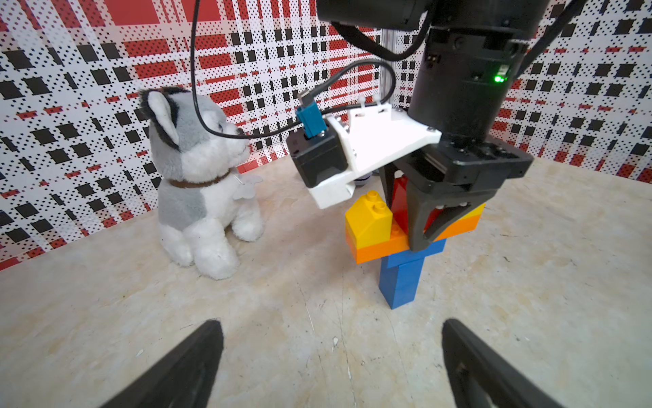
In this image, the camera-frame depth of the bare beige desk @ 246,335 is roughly 264 millimeters.
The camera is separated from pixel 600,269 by 297 millimeters.
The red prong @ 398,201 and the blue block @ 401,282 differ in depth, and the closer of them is the red prong.
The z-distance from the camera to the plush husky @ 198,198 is 303 millimeters.
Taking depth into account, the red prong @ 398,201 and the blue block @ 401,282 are 94 millimeters apart.
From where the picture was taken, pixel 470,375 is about 75 millimeters away.
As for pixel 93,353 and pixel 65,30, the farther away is pixel 65,30.
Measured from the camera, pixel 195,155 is 271 millimeters away.
